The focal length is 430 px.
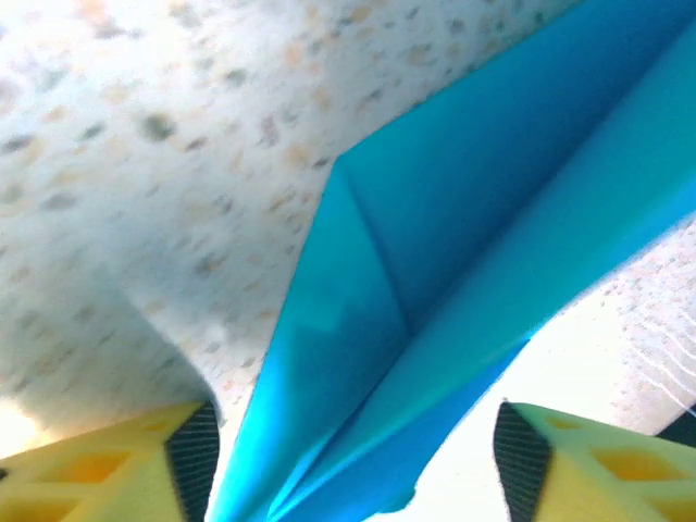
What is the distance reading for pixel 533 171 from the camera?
0.088 m

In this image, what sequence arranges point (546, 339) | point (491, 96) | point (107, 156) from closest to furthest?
point (107, 156)
point (491, 96)
point (546, 339)

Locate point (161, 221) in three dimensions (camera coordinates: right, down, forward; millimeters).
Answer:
(-28, -7, 64)

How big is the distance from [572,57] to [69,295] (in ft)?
0.310

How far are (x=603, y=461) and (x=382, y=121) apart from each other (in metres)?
0.067

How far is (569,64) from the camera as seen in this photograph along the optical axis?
7.8cm

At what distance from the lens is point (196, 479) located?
0.282ft

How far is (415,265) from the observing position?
9.1 cm

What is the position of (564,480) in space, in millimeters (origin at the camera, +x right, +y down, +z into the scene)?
(34, 34, 67)

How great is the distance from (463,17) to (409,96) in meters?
0.014

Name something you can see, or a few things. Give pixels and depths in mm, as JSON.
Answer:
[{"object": "paper", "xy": [458, 219], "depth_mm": 88}]

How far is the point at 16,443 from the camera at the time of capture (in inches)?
2.97

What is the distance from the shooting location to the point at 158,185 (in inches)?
2.39

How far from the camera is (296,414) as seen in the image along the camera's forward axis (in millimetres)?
104

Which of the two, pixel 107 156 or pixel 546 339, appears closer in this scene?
pixel 107 156

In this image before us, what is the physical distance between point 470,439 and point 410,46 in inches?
6.61

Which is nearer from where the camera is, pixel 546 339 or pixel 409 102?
pixel 409 102

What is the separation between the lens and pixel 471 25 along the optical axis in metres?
0.069
